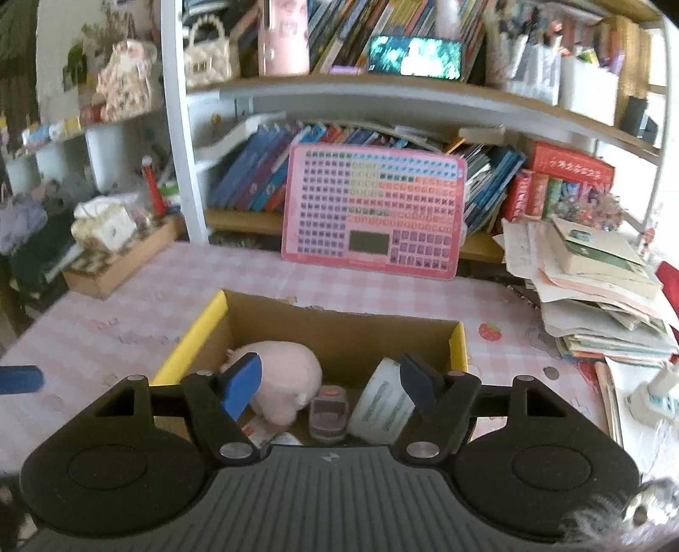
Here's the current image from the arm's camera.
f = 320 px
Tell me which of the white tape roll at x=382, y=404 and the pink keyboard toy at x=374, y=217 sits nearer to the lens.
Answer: The white tape roll.
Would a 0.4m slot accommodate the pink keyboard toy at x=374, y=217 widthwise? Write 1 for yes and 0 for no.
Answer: 1
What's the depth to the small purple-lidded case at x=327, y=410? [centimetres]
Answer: 28.0cm.
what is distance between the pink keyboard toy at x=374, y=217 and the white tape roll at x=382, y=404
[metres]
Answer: 0.361m.
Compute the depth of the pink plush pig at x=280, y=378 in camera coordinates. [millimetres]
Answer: 272mm.
